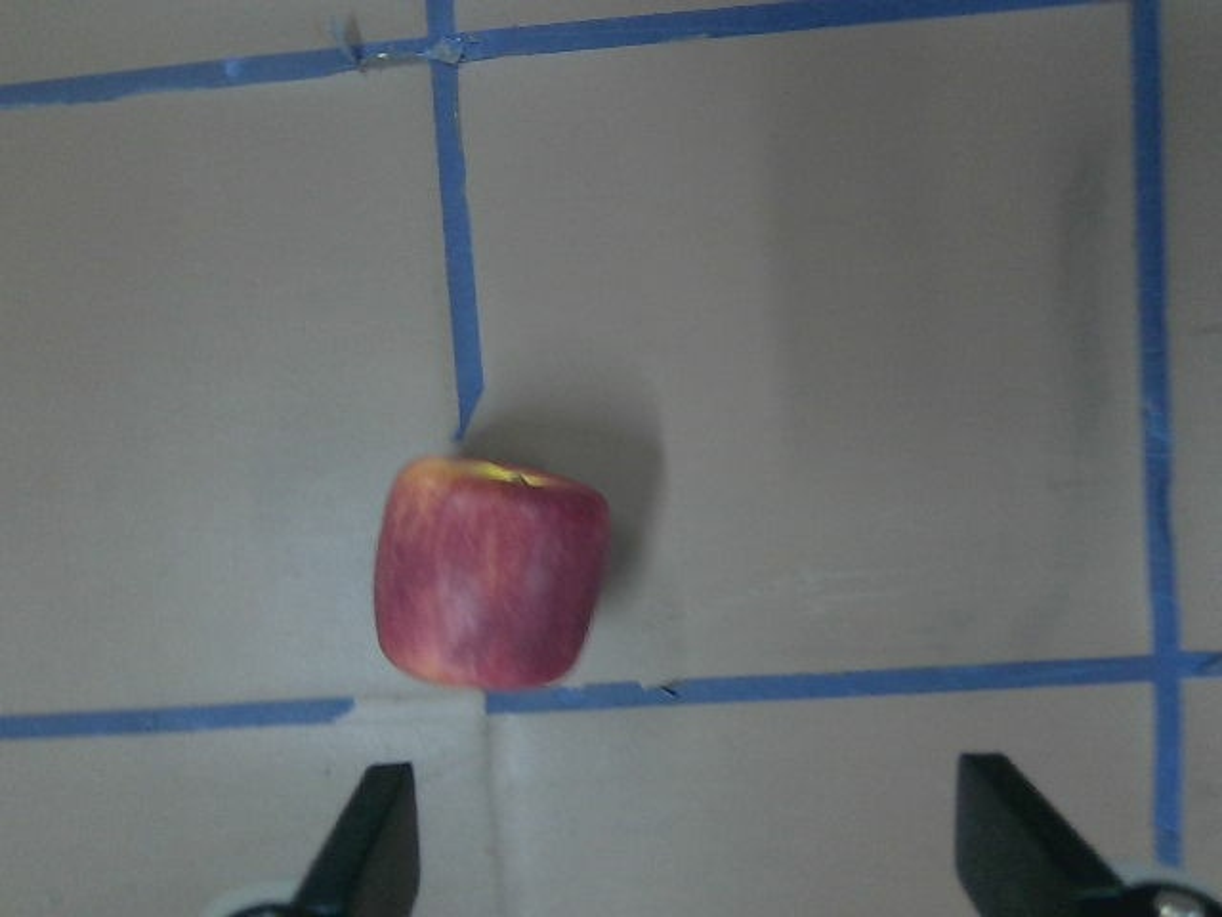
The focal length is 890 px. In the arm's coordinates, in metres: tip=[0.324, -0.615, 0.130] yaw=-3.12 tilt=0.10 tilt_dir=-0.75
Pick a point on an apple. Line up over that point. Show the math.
Apple: pixel (489, 564)
Spot straight below the gripper: (682, 613)
Gap right in the image ≈ -0.062 m
Gap up in the image ≈ 0.019 m
Image right, in the arm's axes = (cos(yaw), sin(yaw)) = (cos(-3.12), sin(-3.12)) = (-1.000, -0.022)
Image up, in the arm's axes = (-sin(yaw), cos(yaw)) = (0.022, -1.000)
Move = gap right * image right + gap up * image up = -0.062 * (-1.000, -0.022) + 0.019 * (0.022, -1.000) = (0.062, -0.018) m
New position = tip + move = (0.324, -0.615) + (0.062, -0.018) = (0.386, -0.633) m
Length of the move = sqrt(0.062^2 + (-0.018)^2) = 0.065 m
Lined up to begin with (within 0.02 m)? 0.065 >= 0.02, so no
